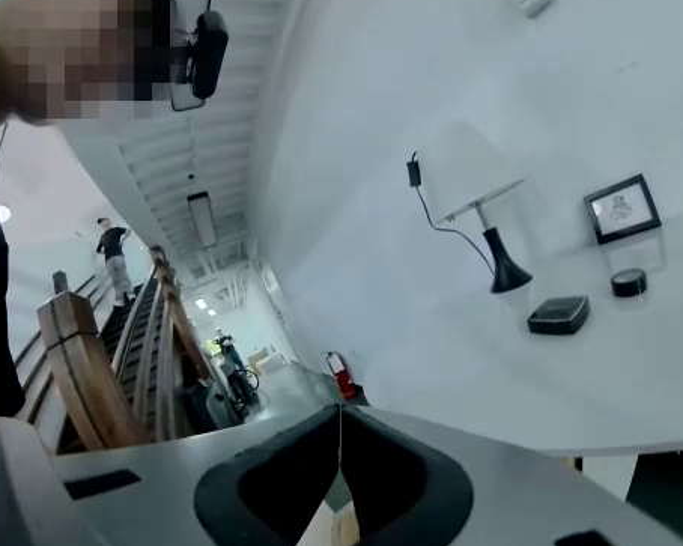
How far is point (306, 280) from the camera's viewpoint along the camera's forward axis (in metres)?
2.05

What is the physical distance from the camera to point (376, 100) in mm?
766

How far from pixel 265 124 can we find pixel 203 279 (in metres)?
3.25

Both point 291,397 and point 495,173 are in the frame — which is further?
point 291,397

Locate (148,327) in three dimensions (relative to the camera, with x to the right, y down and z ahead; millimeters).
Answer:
(-1374, 353, 1288)

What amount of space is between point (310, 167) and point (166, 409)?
171.5 cm

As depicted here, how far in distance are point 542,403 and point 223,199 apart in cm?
327.6

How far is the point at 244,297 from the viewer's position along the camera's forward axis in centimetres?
409.2

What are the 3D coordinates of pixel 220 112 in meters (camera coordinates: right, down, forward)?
(-0.972, -1.333, 1.539)

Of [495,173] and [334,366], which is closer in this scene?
[495,173]

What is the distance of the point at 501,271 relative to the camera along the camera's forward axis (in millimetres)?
444

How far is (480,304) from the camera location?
44.0 cm

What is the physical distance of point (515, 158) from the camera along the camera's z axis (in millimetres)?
478

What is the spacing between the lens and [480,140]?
1.251 ft

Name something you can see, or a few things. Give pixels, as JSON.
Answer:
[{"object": "wooden staircase", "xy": [88, 355]}]

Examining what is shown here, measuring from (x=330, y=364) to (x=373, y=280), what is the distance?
1072mm

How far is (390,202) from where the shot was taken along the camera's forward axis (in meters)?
0.91

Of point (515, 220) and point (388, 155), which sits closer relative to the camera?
point (515, 220)
